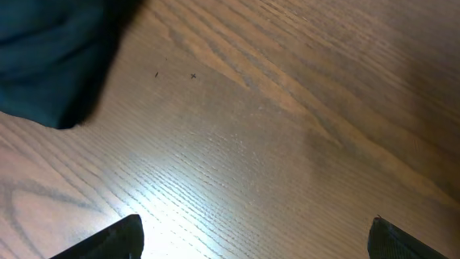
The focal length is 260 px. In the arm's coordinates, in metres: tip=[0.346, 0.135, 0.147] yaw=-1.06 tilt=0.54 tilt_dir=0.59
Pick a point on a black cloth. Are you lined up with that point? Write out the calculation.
Black cloth: pixel (60, 31)
Where the gripper would land: (264, 196)
Offset right in the image ≈ -0.201 m
Offset up in the image ≈ 0.159 m
Image right, in the arm's axes = (cos(yaw), sin(yaw)) = (cos(-1.06), sin(-1.06)) = (0.489, -0.872)
Image up, in the arm's axes = (-sin(yaw), cos(yaw)) = (0.872, 0.489)
Move = offset right × image right + offset up × image up = -0.201 × (0.489, -0.872) + 0.159 × (0.872, 0.489) = (0.040, 0.253) m
Goal = tip + move = (0.346, 0.135) + (0.040, 0.253) = (0.386, 0.388) m
Length of the move = √(0.040² + 0.253²) = 0.256 m
Lined up (within 0.02 m)? 0.256 ≥ 0.02, so no
